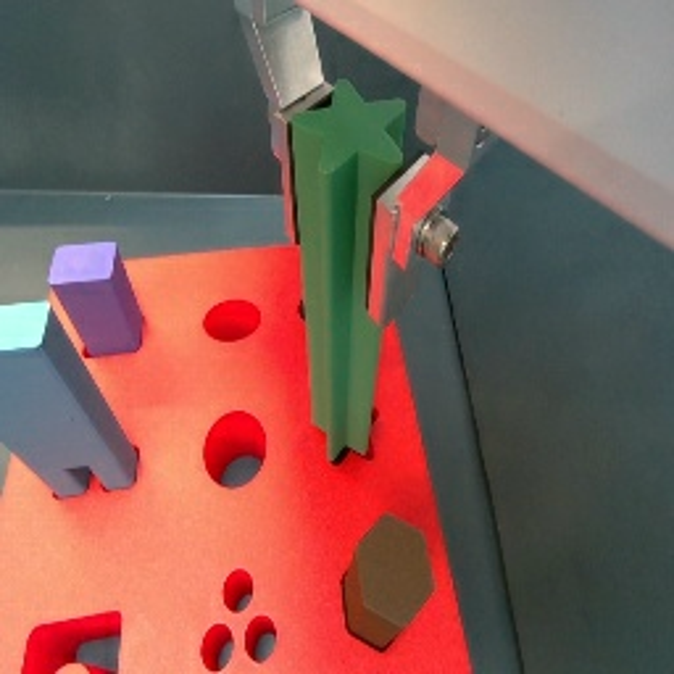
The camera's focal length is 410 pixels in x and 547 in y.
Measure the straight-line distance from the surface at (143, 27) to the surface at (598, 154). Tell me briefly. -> Approximately 36.0 cm.
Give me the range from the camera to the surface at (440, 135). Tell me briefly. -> 10.4 cm from the camera.
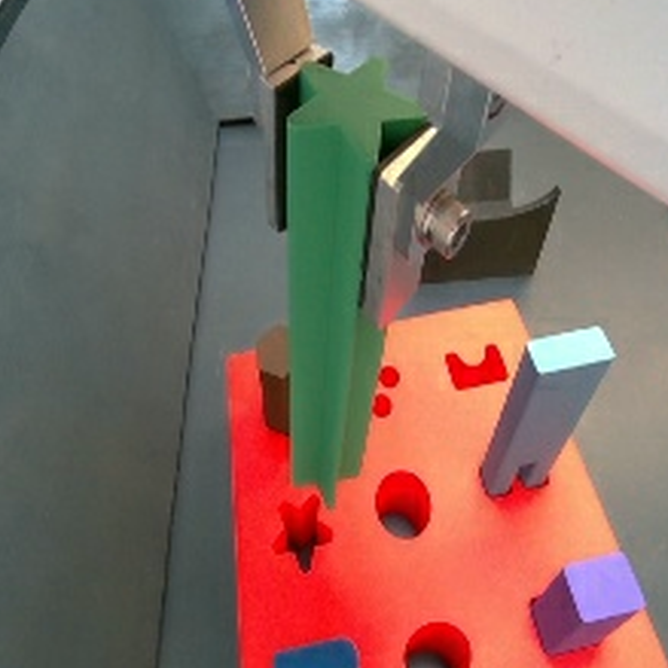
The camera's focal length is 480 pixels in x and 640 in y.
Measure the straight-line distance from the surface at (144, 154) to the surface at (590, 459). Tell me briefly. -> Approximately 44.6 cm.
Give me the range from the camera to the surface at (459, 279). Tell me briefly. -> 46.8 cm from the camera.
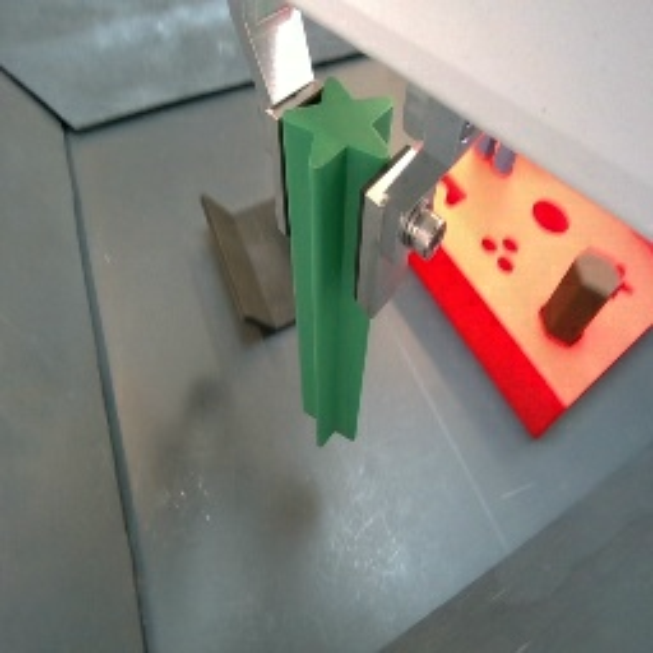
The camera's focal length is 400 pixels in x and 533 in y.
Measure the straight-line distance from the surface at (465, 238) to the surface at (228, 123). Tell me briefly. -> Approximately 30.7 cm.
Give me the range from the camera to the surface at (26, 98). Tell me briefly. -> 44.1 cm from the camera.
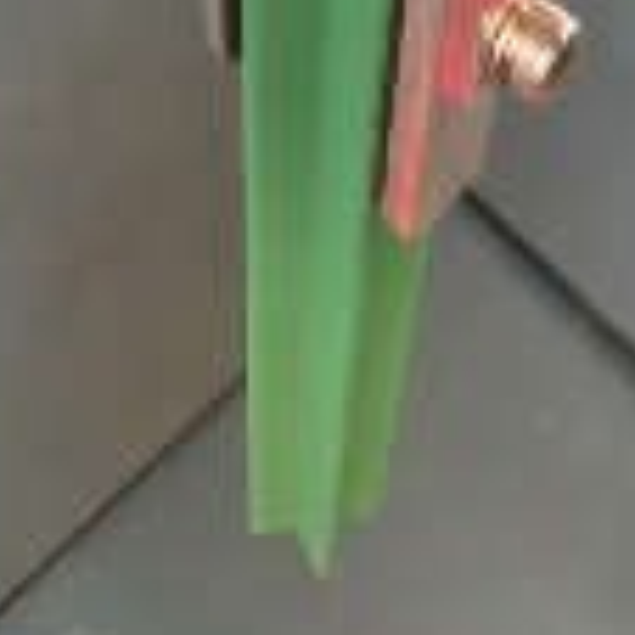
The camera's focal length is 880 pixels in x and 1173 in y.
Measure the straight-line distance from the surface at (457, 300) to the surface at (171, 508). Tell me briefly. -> Approximately 17.0 cm.
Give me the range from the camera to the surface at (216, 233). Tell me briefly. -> 42.4 cm from the camera.
